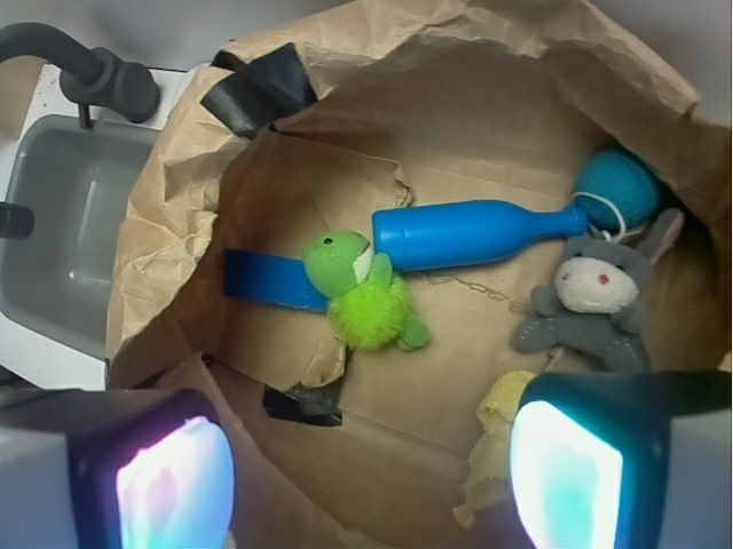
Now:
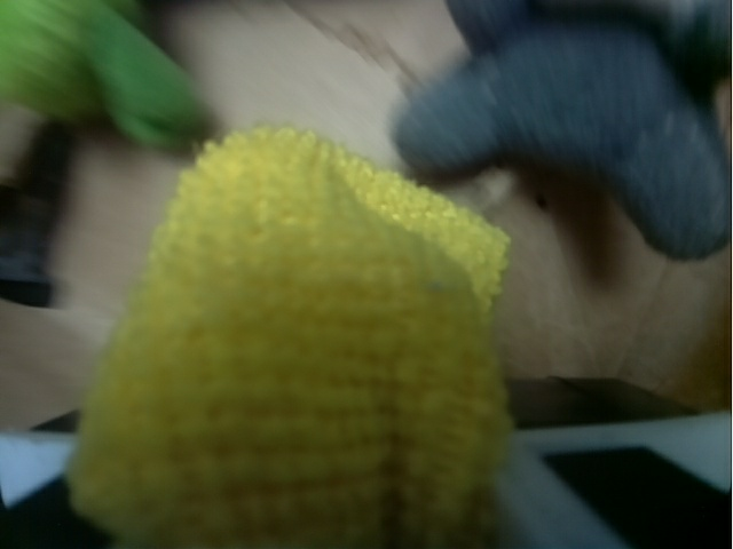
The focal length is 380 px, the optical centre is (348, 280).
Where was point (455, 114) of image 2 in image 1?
[539, 335]
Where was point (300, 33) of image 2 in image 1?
[458, 289]
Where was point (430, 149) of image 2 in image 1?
[530, 346]
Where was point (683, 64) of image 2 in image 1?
[618, 327]
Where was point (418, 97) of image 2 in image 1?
[523, 328]
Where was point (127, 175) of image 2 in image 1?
[381, 356]
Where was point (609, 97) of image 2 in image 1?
[595, 336]
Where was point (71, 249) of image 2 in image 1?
[353, 393]
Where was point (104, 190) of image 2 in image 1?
[370, 364]
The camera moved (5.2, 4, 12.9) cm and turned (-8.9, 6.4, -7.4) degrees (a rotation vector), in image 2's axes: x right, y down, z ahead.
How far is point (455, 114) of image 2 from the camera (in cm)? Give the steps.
Match in image 1: (539, 335)
Lens distortion: small
Without the rotation = (539, 335) rotated by (8.9, -6.4, 7.4) degrees = (482, 295)
Shift in y = 295 − 114 = 181 px
Pixels from centre = 295 − 280 = 15 px
Depth = (focal length × move down − pixels from centre × move ahead) / shift = (380 × 4 − 15 × 12.9) / 181 = (1520 − 193.5) / 181 = 1326.5 / 181 = 7.3 cm
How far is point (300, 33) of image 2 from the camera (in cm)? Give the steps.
Match in image 1: (458, 289)
Lens distortion: too large to triangulate
Depth by eye ≈ 9.2 cm
